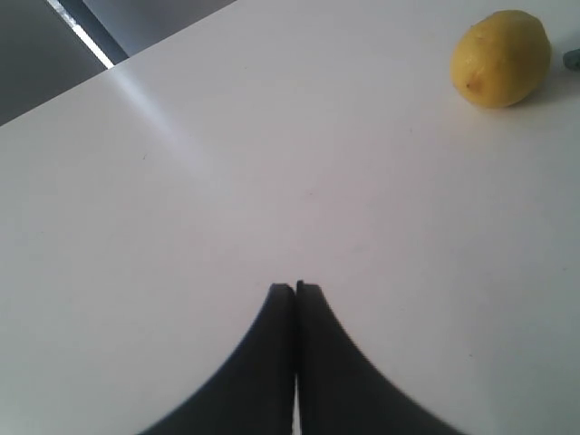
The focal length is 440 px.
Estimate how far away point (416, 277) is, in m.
0.247
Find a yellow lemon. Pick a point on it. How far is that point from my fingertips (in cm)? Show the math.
Where the fingertips would meet: at (295, 316), depth ≈ 12.0 cm
Yellow lemon: at (500, 59), depth ≈ 26.7 cm
Ahead = object depth - fingertip depth = 26.7 - 12.0 = 14.7 cm
Right of the fingertips ≈ 12.4 cm
Down from the fingertips ≈ -11.3 cm
Straight-line distance = √(ahead² + right² + down²) = √(14.7² + 12.4² + (-11.3)²) = 22.3 cm
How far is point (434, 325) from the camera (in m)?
0.225
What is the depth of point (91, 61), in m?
0.901
